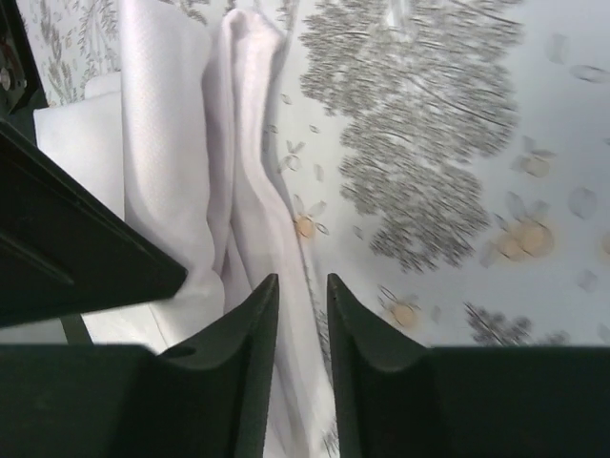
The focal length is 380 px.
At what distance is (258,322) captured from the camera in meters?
0.094

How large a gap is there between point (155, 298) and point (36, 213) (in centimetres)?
4.4

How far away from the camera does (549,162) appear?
0.120 metres

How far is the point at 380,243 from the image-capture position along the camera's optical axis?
16.1 centimetres

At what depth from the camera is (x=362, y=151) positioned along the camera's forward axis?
158 mm

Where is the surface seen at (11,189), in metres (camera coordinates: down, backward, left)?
(-0.012, -0.106, 0.084)

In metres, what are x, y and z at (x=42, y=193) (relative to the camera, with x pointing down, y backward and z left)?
(-0.012, -0.110, 0.078)

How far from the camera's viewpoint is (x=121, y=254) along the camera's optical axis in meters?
0.124

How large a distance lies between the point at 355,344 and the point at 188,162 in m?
0.104

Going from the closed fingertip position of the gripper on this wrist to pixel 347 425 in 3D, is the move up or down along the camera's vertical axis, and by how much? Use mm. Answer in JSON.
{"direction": "down", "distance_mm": 22}

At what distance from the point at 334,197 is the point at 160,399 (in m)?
0.137

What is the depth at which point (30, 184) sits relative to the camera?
0.109 metres

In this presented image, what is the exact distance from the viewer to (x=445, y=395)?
0.110 feet

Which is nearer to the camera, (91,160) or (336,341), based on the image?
(336,341)

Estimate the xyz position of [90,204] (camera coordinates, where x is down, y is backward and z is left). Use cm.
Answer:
(-0.9, -11.7, 6.8)

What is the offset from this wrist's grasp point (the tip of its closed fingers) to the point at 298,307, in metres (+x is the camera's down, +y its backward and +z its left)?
(0.017, -0.031, 0.002)

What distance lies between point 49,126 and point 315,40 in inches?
7.21

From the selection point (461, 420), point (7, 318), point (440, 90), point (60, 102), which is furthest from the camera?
point (60, 102)

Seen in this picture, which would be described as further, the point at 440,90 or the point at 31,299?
the point at 440,90

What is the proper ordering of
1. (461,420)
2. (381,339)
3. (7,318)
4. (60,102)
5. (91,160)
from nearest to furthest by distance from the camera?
1. (461,420)
2. (381,339)
3. (7,318)
4. (91,160)
5. (60,102)

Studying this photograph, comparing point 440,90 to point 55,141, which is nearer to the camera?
point 440,90

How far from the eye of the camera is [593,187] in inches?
4.53

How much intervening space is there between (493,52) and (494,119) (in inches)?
0.86

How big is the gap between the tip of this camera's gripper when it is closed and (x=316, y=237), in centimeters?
3.6

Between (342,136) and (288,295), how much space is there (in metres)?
0.077

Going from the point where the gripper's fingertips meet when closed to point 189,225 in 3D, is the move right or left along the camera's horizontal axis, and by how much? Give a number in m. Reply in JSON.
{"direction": "left", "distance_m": 0.044}

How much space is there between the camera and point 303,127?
0.565 ft
